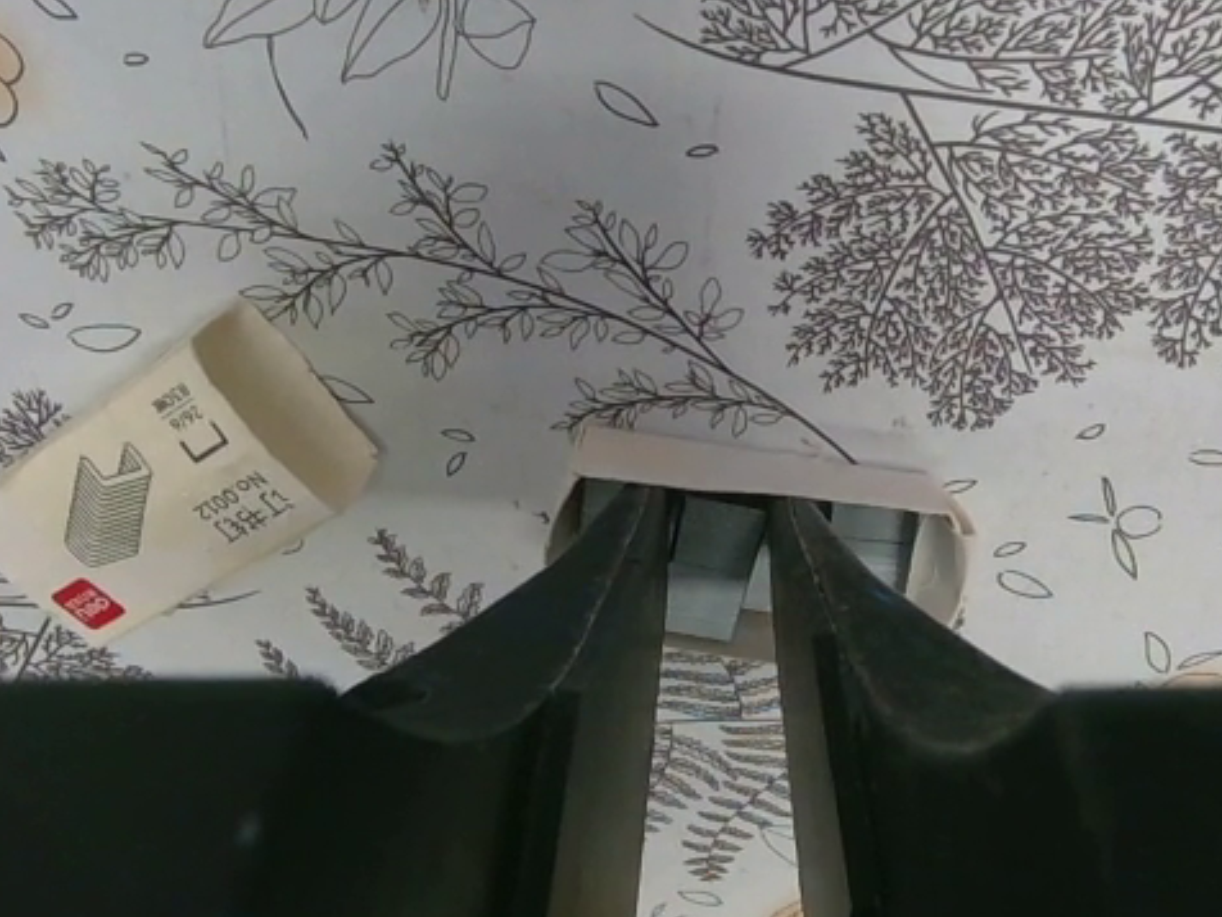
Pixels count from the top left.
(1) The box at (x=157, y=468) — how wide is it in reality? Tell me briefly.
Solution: The span of the box at (x=157, y=468) from edge to edge is 3.0 centimeters.
